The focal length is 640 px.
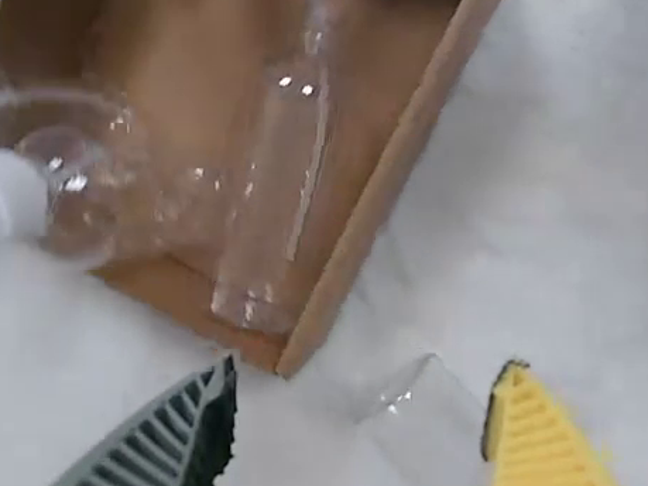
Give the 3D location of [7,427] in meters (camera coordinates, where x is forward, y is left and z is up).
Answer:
(0.292, 0.151, -0.088)

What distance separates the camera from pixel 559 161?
24.5 cm

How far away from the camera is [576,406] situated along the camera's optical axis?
24.2 cm

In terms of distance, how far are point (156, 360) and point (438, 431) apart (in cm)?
12.5

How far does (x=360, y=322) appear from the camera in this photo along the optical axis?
0.851 feet

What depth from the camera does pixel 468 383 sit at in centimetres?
25.0

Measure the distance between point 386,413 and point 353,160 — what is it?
0.10 meters

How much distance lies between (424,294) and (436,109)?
0.07 m

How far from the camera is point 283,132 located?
9.57 inches

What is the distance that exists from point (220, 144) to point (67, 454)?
6.33 inches

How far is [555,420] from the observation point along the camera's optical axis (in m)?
0.11

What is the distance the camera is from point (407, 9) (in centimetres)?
24.4

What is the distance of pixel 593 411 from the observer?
241mm

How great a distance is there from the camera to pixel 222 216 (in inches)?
10.19

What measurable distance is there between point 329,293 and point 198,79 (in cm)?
11.2

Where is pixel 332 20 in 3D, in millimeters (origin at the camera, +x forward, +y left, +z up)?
(251, -3, 85)

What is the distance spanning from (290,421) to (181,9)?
6.98 inches

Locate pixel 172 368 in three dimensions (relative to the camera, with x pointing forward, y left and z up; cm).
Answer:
(27.5, 6.7, -5.5)
